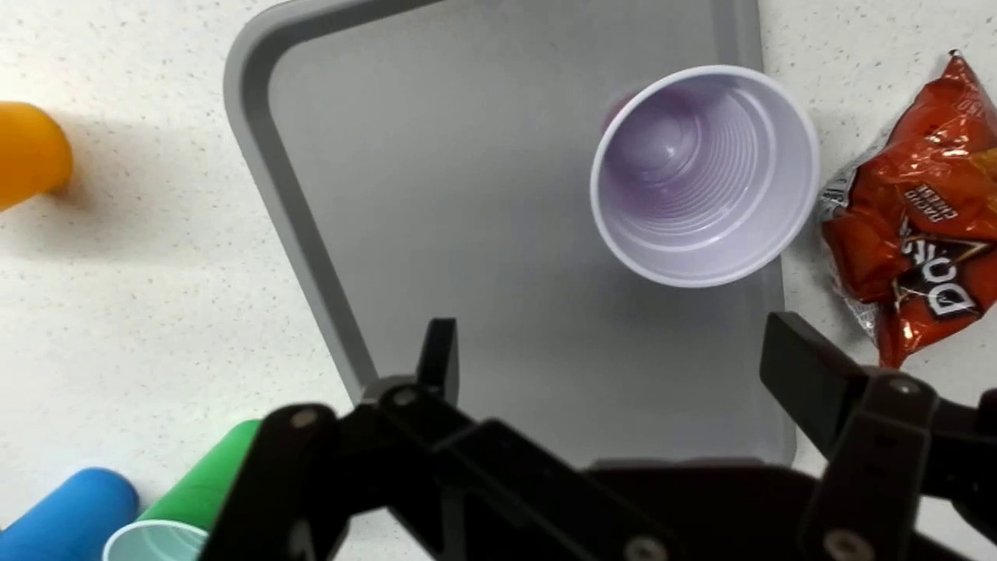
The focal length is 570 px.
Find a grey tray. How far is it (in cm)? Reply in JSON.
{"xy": [420, 106], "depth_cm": 34.5}
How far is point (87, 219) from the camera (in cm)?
38.9
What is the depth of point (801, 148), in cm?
23.8
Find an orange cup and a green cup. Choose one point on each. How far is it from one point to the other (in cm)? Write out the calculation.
Orange cup: pixel (36, 154), depth ≈ 34.3 cm
Green cup: pixel (188, 503), depth ≈ 35.1 cm
Offset across the image ≈ 23.1 cm
Depth offset = 35.1 - 34.3 = 0.8 cm
Straight-line distance = √(offset across the image² + depth offset²) = √(23.1² + 0.8²) = 23.1 cm
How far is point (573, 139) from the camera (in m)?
0.348
